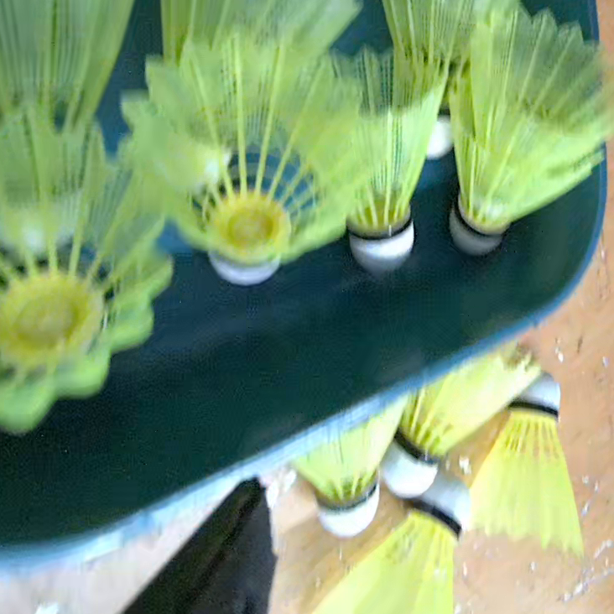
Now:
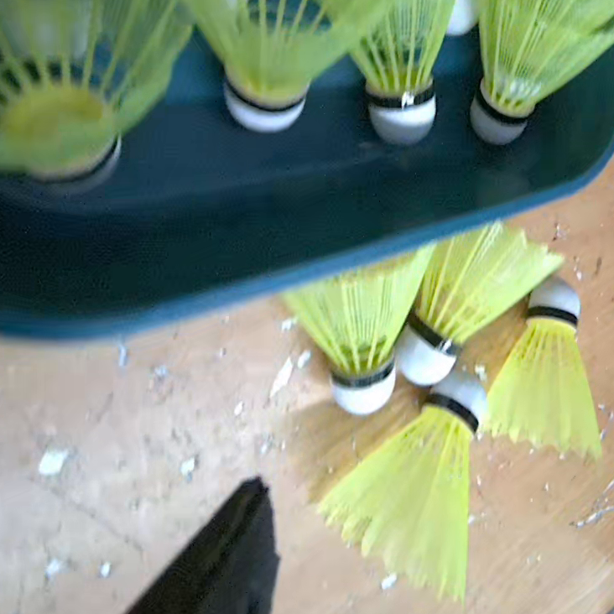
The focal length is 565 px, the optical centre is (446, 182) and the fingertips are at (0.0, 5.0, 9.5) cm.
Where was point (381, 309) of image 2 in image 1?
[365, 447]
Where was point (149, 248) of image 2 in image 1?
[133, 418]
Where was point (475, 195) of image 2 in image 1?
[460, 329]
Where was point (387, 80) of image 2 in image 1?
[366, 220]
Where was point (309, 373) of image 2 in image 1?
[296, 492]
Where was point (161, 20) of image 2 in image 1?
[141, 232]
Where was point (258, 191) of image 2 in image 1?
[241, 333]
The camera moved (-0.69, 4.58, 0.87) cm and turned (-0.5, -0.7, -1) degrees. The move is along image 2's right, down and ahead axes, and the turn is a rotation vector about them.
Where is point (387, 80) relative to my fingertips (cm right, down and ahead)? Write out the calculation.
Same point in image 1: (366, 220)
Lens distortion: small, but non-square pixels can throw off triangulation
Depth by eye ≈ 20.9 cm
Right of the camera ≈ -2.2 cm
Down from the camera ≈ -3.5 cm
From the fingertips = (right, down, depth) − fingertips = (-2.2, -3.5, 20.9) − (0.0, 5.0, 9.5) = (-2.2, -8.5, 11.4) cm
Between the fingers? no
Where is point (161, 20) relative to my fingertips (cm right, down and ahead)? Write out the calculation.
Same point in image 1: (141, 232)
Lens distortion: small
Corrected for the turn = (141, 232) rotated by (0.5, 0.7, 1) degrees = (149, 221)
Parallax in y = 221 − 20 = 201 px
Pixels from centre = 221 − 182 = 39 px
Depth = (focal length × move down − pixels from centre × move ahead) / parallax = (565 × 4.58 − 39 × 0.87) / 201 = (2587.7 − 33.93) / 201 = 2553.77 / 201 = 12.7 cm
Right of the camera ≈ -6.4 cm
Down from the camera ≈ -3.4 cm
From the fingertips = (right, down, depth) − fingertips = (-6.4, -3.4, 12.7) − (0.0, 5.0, 9.5) = (-6.4, -8.4, 3.2) cm
Between the fingers? no
